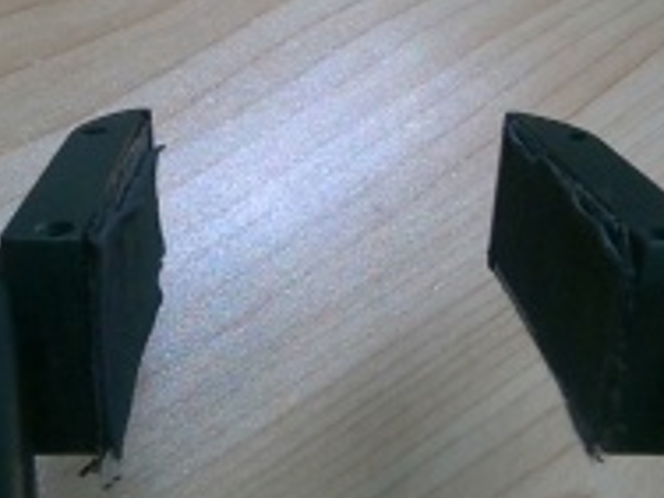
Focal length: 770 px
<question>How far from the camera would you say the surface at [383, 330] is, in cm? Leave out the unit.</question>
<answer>13.2</answer>
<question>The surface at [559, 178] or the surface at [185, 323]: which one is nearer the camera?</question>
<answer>surface at [559, 178]</answer>
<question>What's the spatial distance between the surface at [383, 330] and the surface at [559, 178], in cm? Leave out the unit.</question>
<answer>5.1</answer>
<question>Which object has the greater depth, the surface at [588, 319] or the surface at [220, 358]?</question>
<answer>surface at [220, 358]</answer>
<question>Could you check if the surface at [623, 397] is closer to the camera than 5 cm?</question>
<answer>no</answer>
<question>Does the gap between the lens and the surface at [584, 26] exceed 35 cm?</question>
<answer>no</answer>
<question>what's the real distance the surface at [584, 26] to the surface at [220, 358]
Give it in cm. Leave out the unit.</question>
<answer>11.6</answer>
